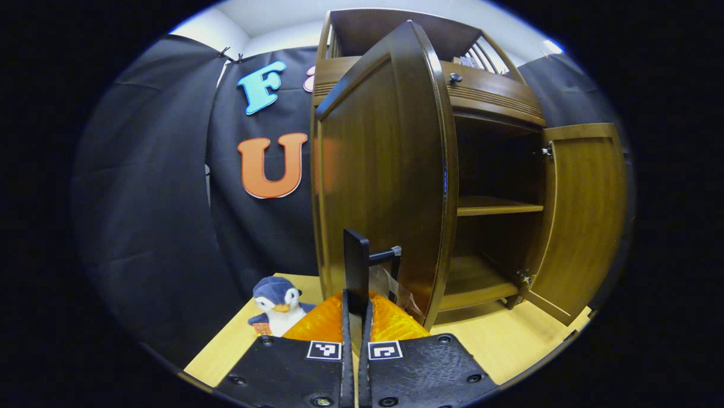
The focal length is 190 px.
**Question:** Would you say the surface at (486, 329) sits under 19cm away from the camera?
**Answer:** No

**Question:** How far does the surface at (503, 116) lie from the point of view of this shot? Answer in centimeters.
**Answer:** 28.5cm

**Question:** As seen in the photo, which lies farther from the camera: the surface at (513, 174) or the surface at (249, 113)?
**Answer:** The surface at (249, 113)

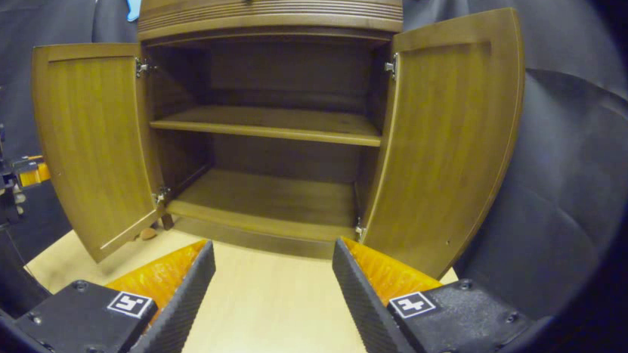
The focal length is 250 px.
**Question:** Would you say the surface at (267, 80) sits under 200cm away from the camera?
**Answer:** Yes

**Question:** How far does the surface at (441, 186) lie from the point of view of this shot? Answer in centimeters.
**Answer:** 26.0cm

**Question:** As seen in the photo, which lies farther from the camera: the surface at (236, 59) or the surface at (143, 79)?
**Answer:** The surface at (236, 59)

